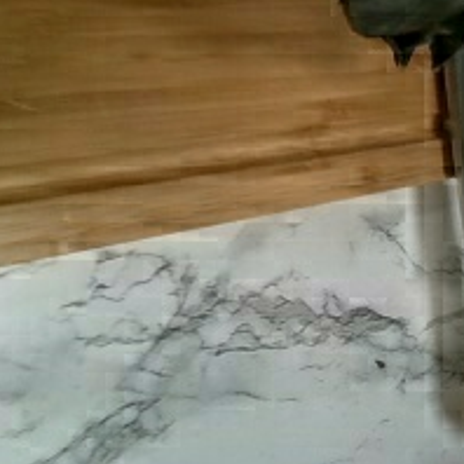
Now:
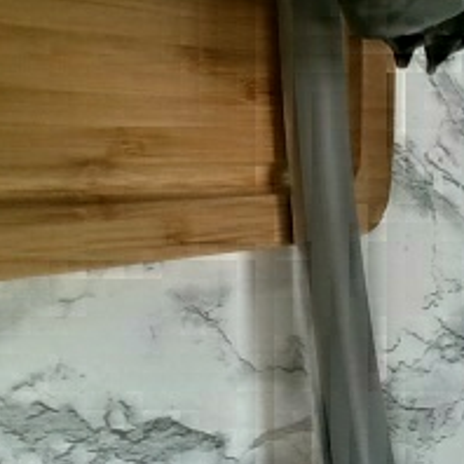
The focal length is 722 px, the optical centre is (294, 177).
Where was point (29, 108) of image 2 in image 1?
[270, 92]
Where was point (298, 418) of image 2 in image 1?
[459, 308]
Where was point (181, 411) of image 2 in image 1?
[374, 302]
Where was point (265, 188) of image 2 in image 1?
[432, 134]
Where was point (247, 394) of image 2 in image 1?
[419, 290]
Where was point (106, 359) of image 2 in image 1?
[322, 266]
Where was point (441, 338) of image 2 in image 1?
out of view
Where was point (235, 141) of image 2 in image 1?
[410, 100]
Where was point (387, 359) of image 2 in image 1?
out of view
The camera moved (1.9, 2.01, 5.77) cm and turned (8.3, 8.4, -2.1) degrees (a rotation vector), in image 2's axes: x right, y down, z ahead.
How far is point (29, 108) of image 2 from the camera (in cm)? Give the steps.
In image 1: (270, 92)
Lens distortion: small
With the camera's turn undone = (270, 92) rotated by (-8.3, -8.4, 2.1) degrees = (164, 194)
Parallax in x = 164 - 29 = 135 px
Pixels from centre = 164 - 294 = -130 px
Depth = (focal length * move right - pixels from centre * move ahead) / parallax = (722 * 1.9 - (-130) * 5.77) / 135 = (1371.8 - (-750.1)) / 135 = 2121.9 / 135 = 15.7 cm
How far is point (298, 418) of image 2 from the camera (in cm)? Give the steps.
In image 1: (459, 308)
Lens distortion: small
With the camera's turn undone = (459, 308) rotated by (-8.3, -8.4, 2.1) degrees = (348, 420)
Parallax in x = 348 - 298 = 50 px
Pixels from centre = 348 - 294 = 54 px
Depth = (focal length * move right - pixels from centre * move ahead) / parallax = (722 * 1.9 - 54 * 5.77) / 50 = (1371.8 - 311.58) / 50 = 1060.22 / 50 = 21.2 cm
